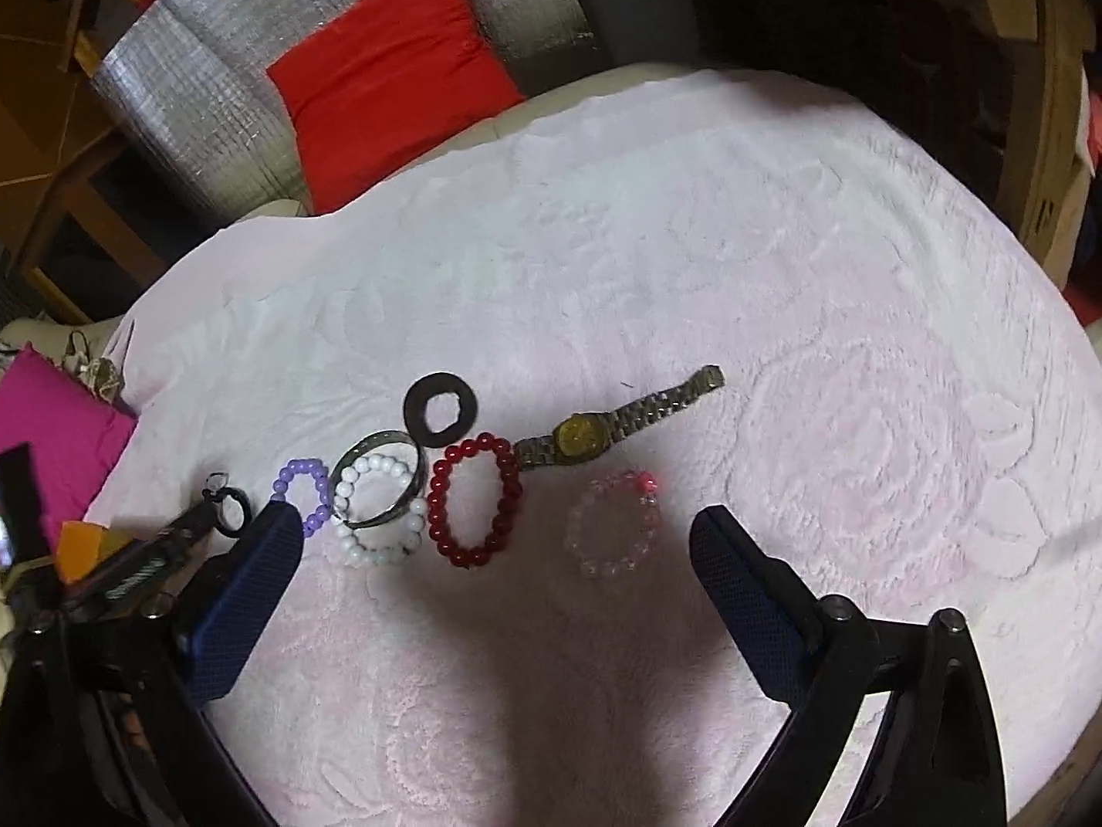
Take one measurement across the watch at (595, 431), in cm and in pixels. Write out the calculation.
Physical span ≈ 10.4 cm
Endpoints: (518, 460), (723, 385)
Span in the image = √((723 - 518)² + (460 - 385)²) = 218 px
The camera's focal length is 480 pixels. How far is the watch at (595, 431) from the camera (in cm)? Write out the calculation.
Distance = focal length · physical span / span in the image = 480 · 10.4 / 218 = 22.9 cm
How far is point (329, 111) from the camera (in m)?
0.718
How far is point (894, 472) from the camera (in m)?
0.136
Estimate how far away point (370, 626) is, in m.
0.206
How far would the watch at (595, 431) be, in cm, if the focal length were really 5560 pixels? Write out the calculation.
Distance = focal length · physical span / span in the image = 5560 · 10.4 / 218 = 265.2 cm
